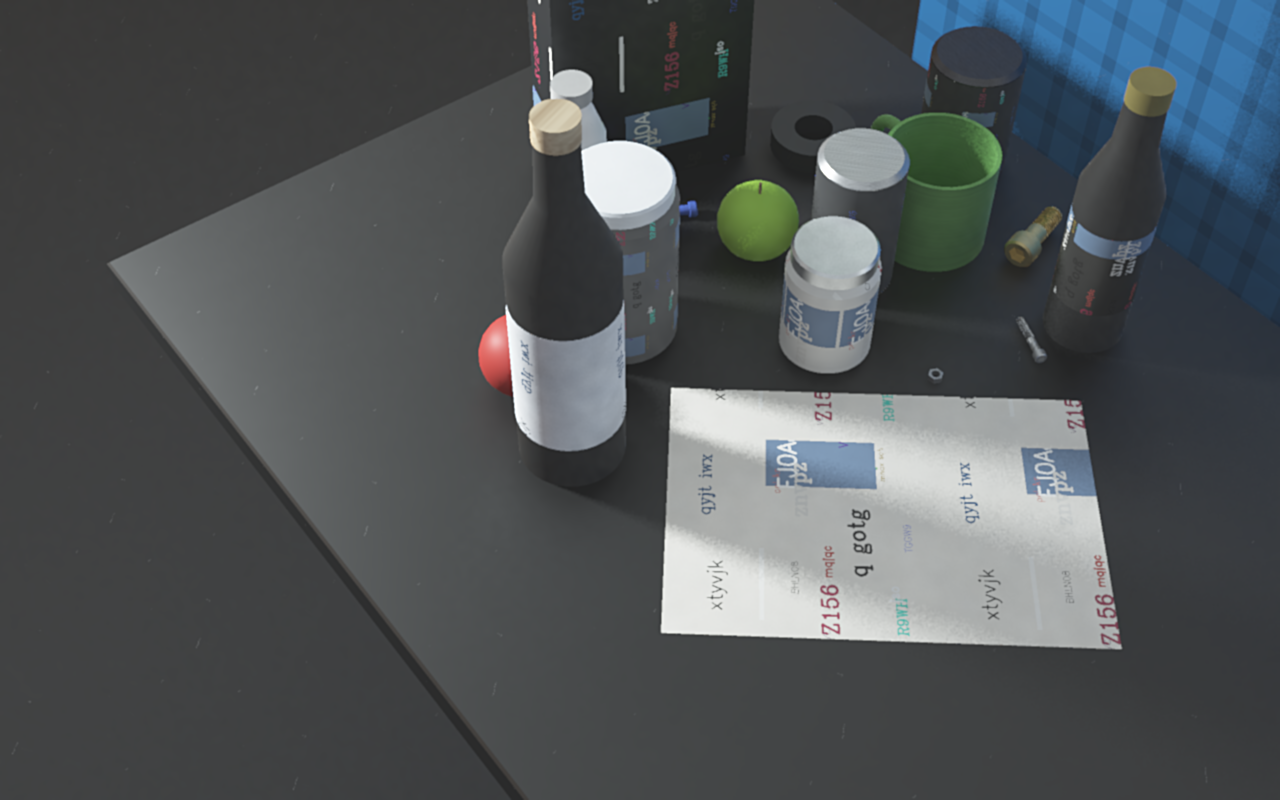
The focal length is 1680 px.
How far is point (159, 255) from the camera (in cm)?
132.2
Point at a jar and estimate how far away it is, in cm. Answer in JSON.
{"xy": [830, 294], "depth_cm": 117.4}
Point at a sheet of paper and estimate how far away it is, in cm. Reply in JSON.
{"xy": [884, 520], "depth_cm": 115.4}
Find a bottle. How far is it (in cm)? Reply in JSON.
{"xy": [1112, 222], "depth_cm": 115.4}
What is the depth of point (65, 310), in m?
2.472
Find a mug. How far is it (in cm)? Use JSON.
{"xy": [937, 212], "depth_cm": 126.1}
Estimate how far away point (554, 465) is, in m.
1.158
